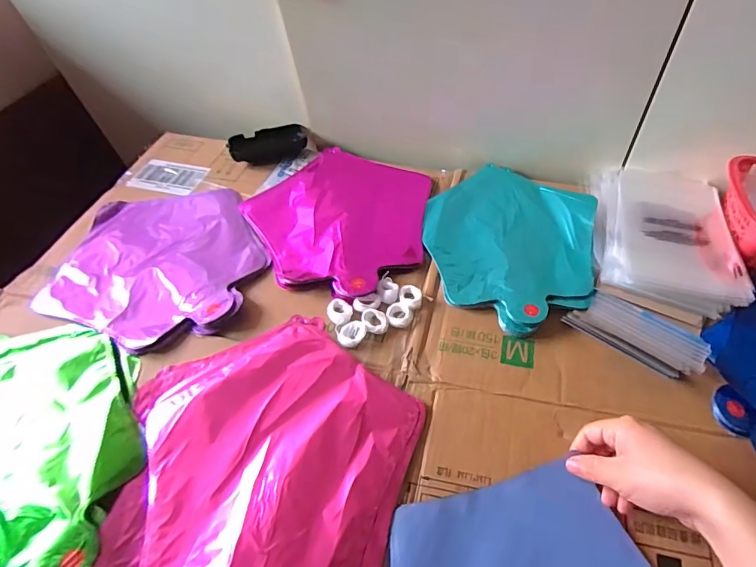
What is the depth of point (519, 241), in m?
0.535
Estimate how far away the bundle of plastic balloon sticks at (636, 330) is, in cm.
45.4
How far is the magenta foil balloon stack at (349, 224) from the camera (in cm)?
57.4
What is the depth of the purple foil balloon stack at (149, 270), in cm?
52.6
